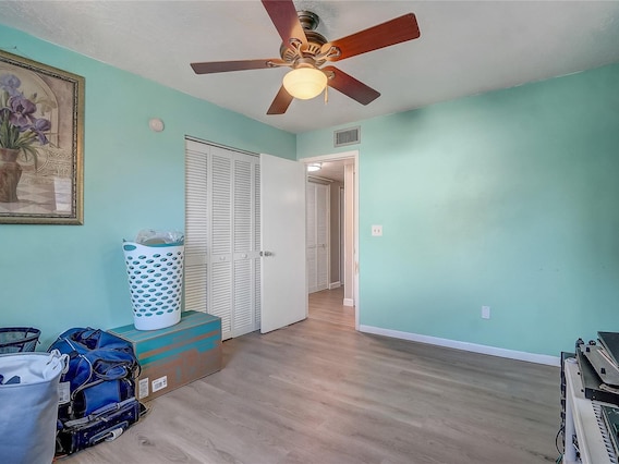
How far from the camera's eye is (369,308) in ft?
11.9

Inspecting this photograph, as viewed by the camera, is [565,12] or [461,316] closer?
[565,12]

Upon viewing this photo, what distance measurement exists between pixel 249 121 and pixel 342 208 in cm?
369

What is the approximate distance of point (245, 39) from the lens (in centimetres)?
207

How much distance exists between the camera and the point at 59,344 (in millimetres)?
2006

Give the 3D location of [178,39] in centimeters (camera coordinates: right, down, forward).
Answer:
(-87, -128, 209)

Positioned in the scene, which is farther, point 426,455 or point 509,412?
point 509,412

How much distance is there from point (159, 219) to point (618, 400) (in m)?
2.95

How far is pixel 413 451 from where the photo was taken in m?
1.66

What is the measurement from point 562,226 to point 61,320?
3.91m

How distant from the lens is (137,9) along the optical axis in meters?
1.79

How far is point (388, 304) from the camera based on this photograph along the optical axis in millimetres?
3498

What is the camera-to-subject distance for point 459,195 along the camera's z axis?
10.0 feet

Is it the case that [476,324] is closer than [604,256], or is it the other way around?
[604,256]

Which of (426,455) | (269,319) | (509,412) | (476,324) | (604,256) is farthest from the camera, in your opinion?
(269,319)

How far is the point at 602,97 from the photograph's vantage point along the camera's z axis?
245 centimetres

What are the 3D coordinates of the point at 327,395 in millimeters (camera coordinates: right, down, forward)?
(130, 1173, 2233)

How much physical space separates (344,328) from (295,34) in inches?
124

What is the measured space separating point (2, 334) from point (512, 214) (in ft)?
12.7

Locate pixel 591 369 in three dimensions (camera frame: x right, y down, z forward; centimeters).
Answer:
(102, 50, 112)

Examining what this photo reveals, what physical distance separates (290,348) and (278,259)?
3.43 ft

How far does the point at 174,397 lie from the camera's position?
7.34 feet

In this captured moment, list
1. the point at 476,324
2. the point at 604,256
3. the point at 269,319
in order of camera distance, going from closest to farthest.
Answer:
the point at 604,256 → the point at 476,324 → the point at 269,319
